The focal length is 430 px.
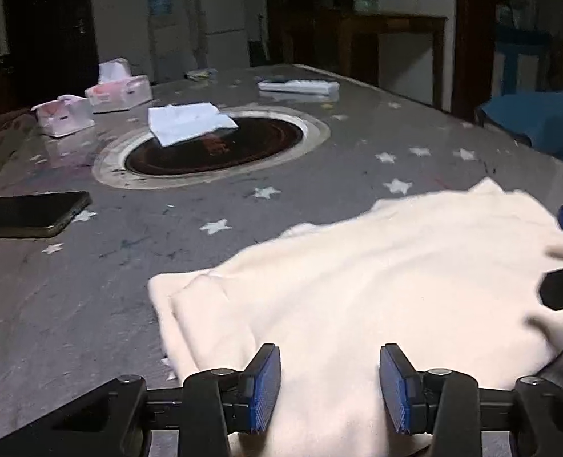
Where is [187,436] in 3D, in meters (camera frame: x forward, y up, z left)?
(0.073, -0.039, 0.019)

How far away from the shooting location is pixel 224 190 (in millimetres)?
401

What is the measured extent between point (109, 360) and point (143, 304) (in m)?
0.049

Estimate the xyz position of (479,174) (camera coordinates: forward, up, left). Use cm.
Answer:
(39.1, 5.7, -19.6)

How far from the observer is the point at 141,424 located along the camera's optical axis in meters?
0.082

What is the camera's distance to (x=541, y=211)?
27.4 centimetres

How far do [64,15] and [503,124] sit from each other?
4552 millimetres

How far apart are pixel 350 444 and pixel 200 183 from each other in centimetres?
32.4

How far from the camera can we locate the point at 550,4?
9.210ft

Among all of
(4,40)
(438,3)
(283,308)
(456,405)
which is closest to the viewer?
(456,405)

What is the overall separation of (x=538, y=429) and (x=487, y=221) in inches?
8.95

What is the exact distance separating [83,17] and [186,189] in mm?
4680

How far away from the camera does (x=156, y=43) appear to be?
14.153 ft

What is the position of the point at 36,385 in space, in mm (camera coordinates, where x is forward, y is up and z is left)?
(200, -85, 142)

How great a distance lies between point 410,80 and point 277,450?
118.90 inches

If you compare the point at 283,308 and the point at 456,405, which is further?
the point at 283,308

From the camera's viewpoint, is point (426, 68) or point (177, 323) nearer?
point (177, 323)

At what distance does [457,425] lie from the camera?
6.9 cm

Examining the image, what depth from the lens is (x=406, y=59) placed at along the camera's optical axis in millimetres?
2754

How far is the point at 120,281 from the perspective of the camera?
0.931ft

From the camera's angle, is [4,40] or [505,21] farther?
[4,40]

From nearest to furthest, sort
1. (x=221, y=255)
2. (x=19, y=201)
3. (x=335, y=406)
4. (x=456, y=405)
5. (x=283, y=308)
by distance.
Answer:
(x=456, y=405) < (x=335, y=406) < (x=283, y=308) < (x=221, y=255) < (x=19, y=201)

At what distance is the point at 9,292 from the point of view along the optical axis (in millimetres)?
284
